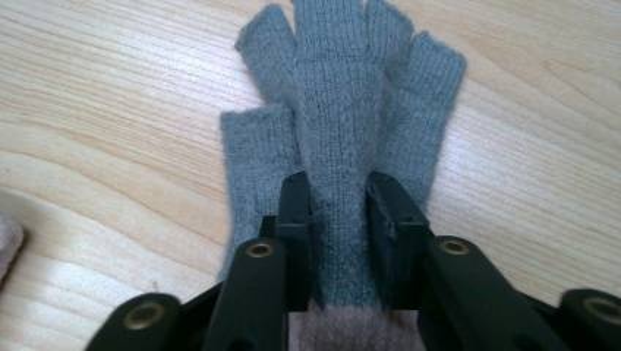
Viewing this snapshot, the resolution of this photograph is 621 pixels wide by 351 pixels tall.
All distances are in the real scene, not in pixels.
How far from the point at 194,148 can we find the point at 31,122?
70 mm

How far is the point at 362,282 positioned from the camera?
88 mm

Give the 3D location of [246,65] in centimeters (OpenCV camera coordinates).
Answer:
(-2.6, -4.5, 13.0)

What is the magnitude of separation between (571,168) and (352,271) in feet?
0.317

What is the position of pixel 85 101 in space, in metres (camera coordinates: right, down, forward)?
(-0.092, -0.030, 0.130)

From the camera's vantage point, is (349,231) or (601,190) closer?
(349,231)

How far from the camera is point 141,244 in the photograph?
0.117 meters

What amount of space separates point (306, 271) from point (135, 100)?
105 mm

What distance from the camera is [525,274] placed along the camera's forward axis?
11.1cm

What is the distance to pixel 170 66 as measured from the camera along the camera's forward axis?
13.3cm

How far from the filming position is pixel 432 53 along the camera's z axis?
0.358ft

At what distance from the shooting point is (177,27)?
0.137 meters

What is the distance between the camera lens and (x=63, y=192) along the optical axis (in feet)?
0.400

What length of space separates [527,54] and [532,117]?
28 millimetres

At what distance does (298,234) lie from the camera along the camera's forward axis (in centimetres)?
7.2

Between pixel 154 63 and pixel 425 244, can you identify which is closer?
pixel 425 244

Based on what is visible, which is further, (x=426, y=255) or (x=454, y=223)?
(x=454, y=223)

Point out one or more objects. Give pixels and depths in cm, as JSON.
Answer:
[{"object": "grey fingerless glove", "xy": [344, 88], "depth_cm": 9.3}]
